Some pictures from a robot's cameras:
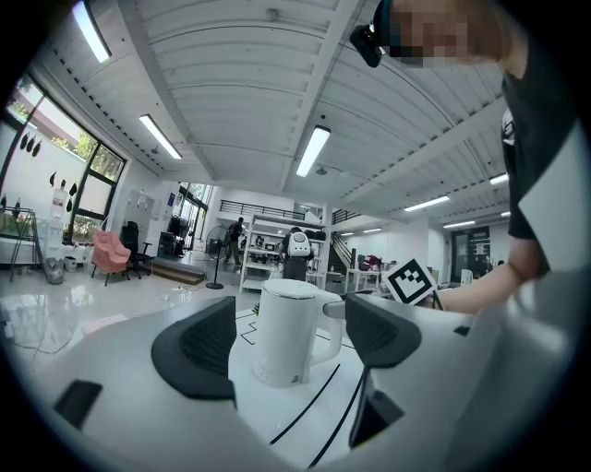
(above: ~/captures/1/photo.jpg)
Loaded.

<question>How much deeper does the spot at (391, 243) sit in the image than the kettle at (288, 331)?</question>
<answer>4.50 meters.</answer>
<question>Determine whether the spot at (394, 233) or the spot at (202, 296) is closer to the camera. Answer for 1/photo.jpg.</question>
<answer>The spot at (202, 296).</answer>
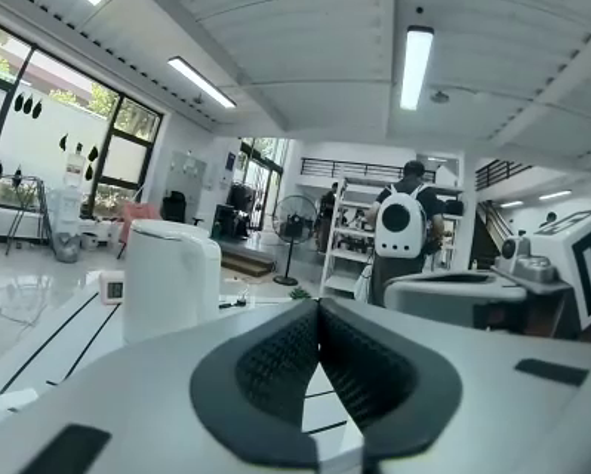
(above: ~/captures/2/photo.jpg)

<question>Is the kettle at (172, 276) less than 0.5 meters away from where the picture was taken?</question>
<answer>Yep.</answer>
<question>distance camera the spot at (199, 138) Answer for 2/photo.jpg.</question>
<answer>4.43 meters.</answer>
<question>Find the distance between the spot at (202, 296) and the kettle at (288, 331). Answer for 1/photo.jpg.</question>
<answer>2.73 meters.</answer>
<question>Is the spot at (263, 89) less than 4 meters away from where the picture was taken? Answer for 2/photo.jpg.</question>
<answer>Yep.</answer>
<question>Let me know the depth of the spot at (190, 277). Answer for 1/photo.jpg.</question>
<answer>2.71 meters.</answer>
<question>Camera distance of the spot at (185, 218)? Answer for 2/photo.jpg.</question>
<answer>4.18 meters.</answer>
